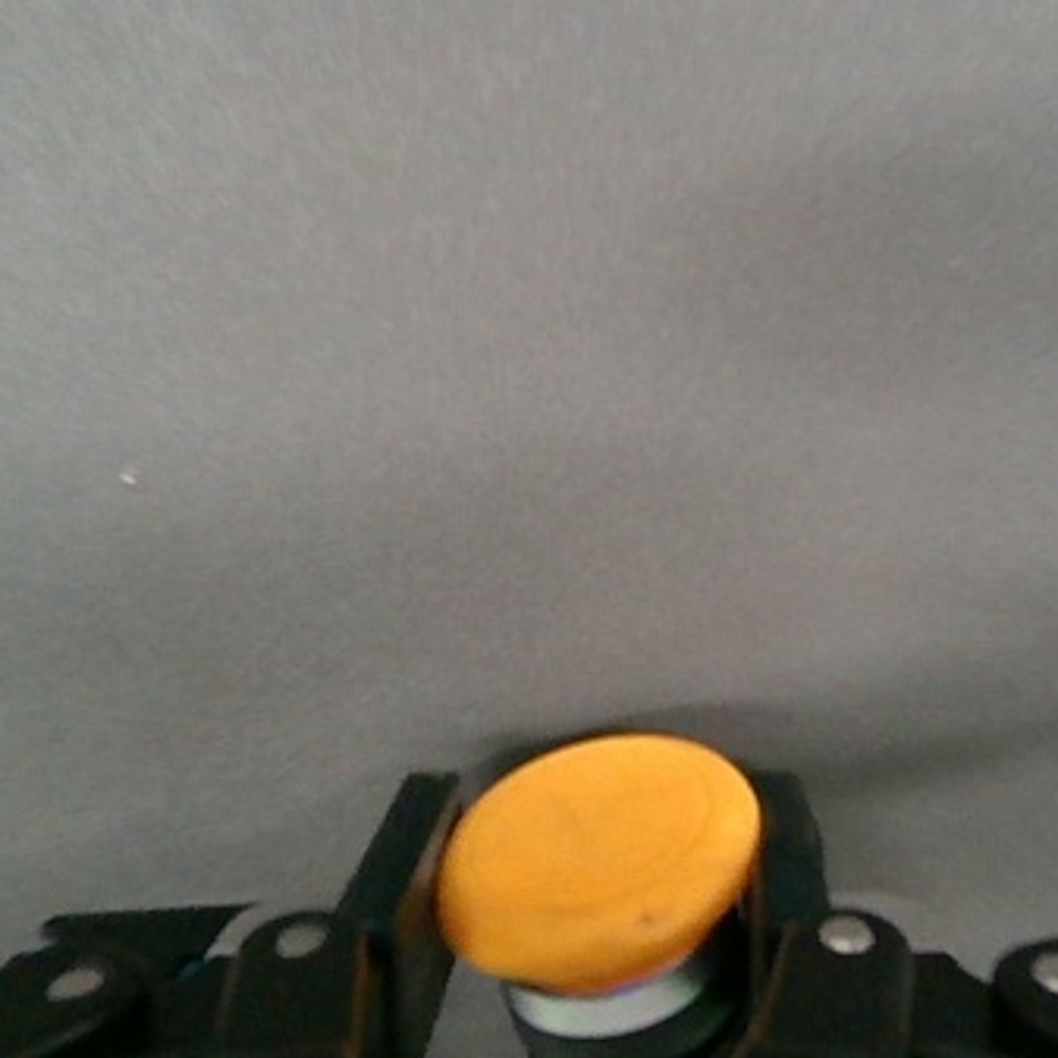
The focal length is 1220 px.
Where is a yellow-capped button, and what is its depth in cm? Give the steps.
Location: (588, 874)
Edge pixels: (444, 864), (751, 864)
Size in pixels = 751 - 444 = 307 px
True size ≈ 3.8 cm
Depth = focal length · true size / size in pixels = 1220 · 3.8 / 307 = 15.1 cm
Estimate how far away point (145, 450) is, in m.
0.16
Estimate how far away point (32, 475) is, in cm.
16.0
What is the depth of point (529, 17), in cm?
14.7
